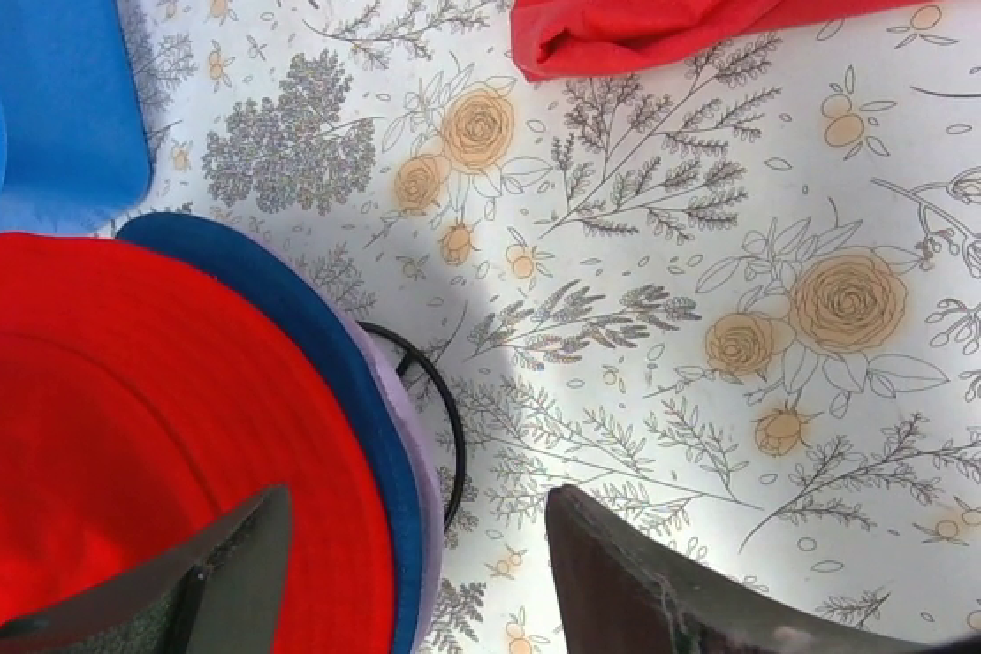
Query: Is the arm lined up on the red cloth at pixel [575, 27], give or take 30 millimetres? (yes/no)
Result: No.
Query: From the wrist camera, does the red hat at pixel [103, 398] show up left or right of the gripper?
Result: Left.
Query: How far does the hand need to go straight ahead to be even with the red cloth at pixel [575, 27], in millimetres? No need to be exact. Spell it out.
Result: One hundred ninety-seven millimetres.
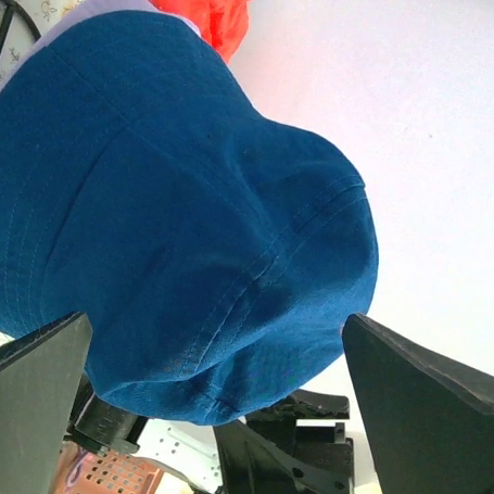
Query: From the wrist camera, does the navy hat at pixel [125, 191] show up left or right of the gripper?
Result: Left.
Query: How far does the hand need to go straight ahead to be even with the navy hat at pixel [125, 191], in millimetres? No need to be exact. Spell it out.
Result: Forty-one millimetres.
